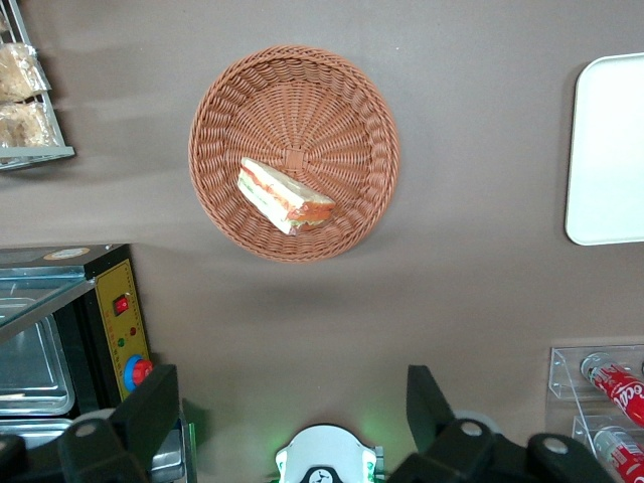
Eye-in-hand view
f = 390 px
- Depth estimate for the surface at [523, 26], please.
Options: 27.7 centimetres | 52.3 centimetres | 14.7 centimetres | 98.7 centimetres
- 52.3 centimetres
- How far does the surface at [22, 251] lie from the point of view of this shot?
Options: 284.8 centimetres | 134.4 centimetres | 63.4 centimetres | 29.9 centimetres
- 63.4 centimetres
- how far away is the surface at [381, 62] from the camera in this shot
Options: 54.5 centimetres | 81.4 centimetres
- 54.5 centimetres
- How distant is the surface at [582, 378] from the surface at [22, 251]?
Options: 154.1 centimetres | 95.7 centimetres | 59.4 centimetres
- 95.7 centimetres
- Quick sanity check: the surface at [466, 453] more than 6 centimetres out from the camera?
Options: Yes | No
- Yes
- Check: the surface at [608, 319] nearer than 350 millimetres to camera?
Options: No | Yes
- No
